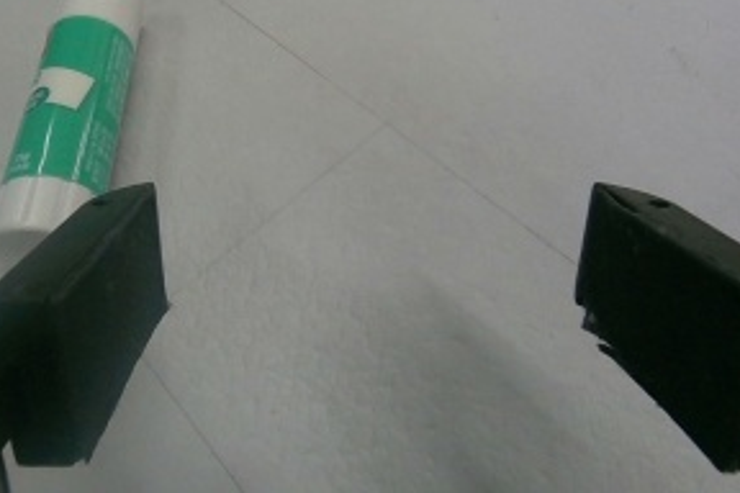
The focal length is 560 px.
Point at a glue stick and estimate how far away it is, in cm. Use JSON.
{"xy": [57, 173], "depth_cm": 13.4}
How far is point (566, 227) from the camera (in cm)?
14.8
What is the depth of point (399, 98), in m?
0.175
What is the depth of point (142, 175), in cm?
16.3
